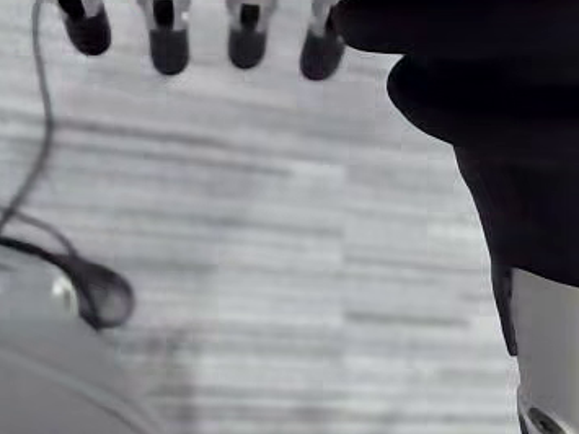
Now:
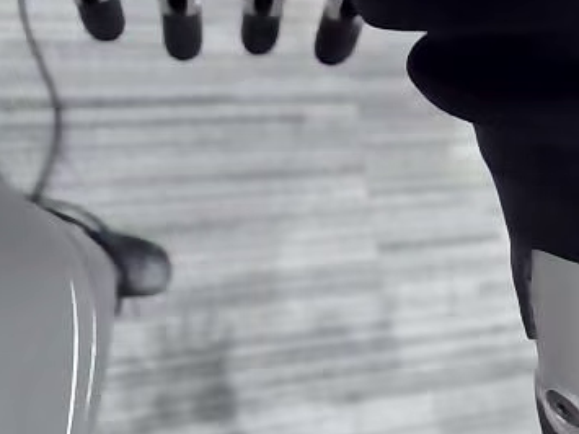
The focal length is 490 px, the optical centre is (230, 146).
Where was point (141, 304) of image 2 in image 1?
[97, 334]
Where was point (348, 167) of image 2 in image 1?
[328, 229]
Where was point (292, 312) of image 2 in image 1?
[248, 367]
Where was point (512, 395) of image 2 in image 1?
out of view
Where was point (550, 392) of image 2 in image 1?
on the gripper
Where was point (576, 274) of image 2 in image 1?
on the gripper
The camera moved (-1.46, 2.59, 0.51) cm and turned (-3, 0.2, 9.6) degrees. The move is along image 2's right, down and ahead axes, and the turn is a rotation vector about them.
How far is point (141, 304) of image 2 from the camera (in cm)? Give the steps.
In image 1: (97, 334)
Lens distortion: small
With the camera's turn undone = (97, 334) rotated by (3, -0.2, -9.6) degrees = (128, 325)
Disparity in y = 325 - 304 = 21 px
Pixels from centre = 325 - 146 = 179 px
Depth = (focal length * move down - pixels from centre * move ahead) / disparity = (490 * 2.59 - 179 * 0.51) / 21 = (1269.1 - 91.29) / 21 = 1177.81 / 21 = 56.1 cm
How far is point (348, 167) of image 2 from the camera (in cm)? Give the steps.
In image 1: (328, 229)
Lens distortion: small
With the camera's turn undone = (328, 229) rotated by (3, -0.2, -9.6) degrees = (336, 186)
Disparity in y = 186 - 167 = 19 px
Pixels from centre = 186 - 146 = 40 px
Depth = (focal length * move down - pixels from centre * move ahead) / disparity = (490 * 2.59 - 40 * 0.51) / 19 = (1269.1 - 20.4) / 19 = 1248.7 / 19 = 65.7 cm
